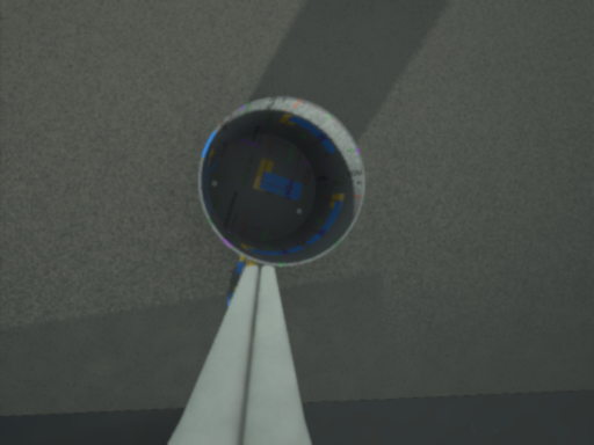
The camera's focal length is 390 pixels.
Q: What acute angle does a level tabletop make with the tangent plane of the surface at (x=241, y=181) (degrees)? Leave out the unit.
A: 0
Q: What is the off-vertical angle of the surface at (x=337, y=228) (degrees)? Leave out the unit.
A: 1
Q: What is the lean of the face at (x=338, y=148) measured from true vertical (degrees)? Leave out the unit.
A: 1
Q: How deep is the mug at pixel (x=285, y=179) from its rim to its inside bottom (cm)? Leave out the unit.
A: 8
